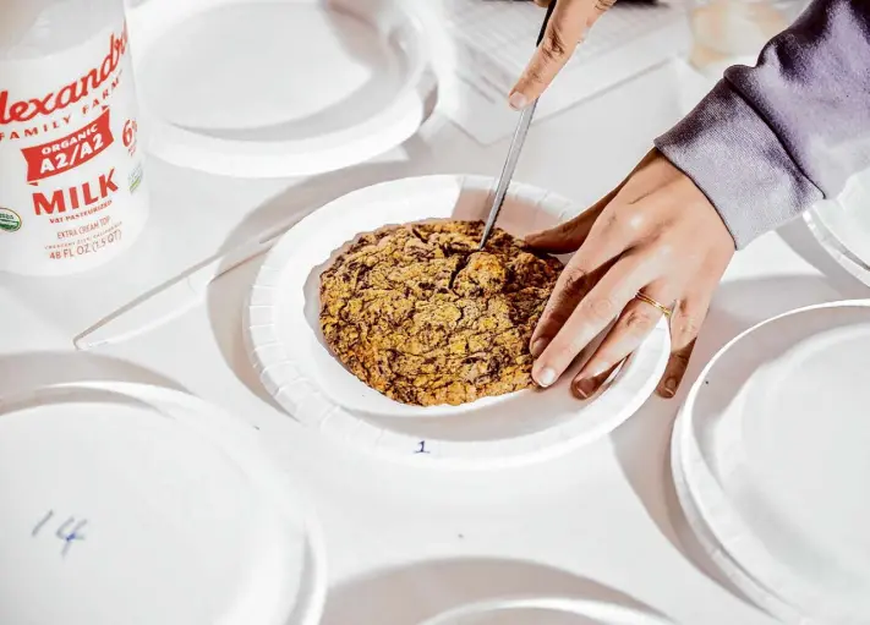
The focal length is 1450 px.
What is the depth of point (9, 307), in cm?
81.0
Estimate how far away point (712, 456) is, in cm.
74.5
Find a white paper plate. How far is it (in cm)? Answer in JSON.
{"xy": [381, 415], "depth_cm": 76.5}
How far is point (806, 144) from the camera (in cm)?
79.3
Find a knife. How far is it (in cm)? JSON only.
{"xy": [170, 297], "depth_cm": 81.9}
